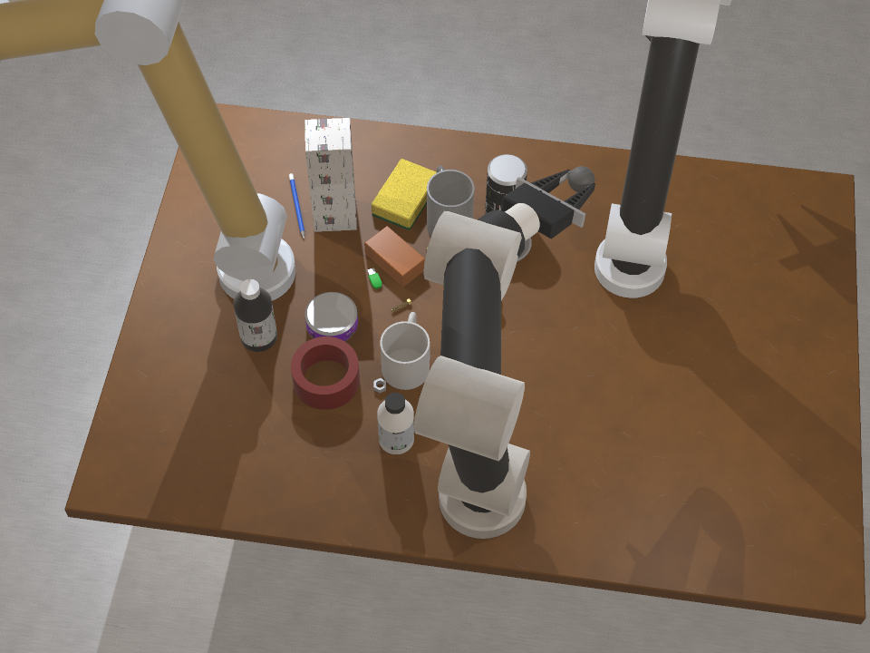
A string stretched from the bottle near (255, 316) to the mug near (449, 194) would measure 0.4 m.
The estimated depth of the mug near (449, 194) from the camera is 2.4 m.
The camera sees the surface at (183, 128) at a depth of 2.0 m.
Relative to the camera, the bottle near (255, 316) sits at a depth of 2.2 m.
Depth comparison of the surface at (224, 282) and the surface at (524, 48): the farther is the surface at (524, 48).
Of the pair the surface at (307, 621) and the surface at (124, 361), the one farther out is the surface at (307, 621).
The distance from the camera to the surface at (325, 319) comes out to 2.2 m.
